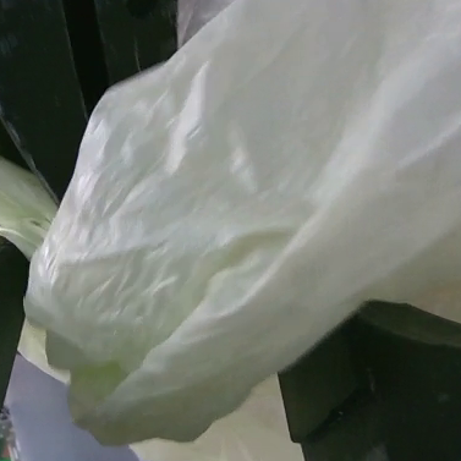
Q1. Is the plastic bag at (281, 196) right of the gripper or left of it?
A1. Right.

